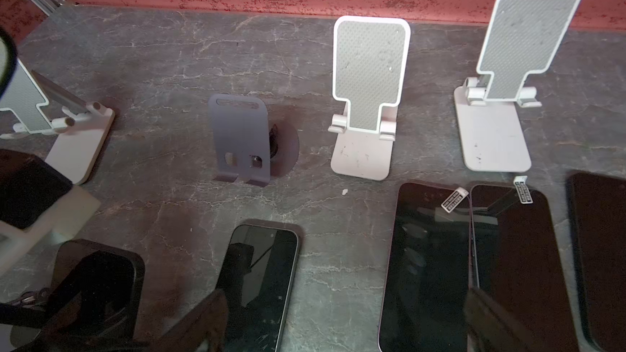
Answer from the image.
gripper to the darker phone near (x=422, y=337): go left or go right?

right

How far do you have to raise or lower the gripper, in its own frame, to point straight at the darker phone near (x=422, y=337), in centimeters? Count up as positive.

-11.7

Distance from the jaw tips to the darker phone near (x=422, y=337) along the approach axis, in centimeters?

5.8

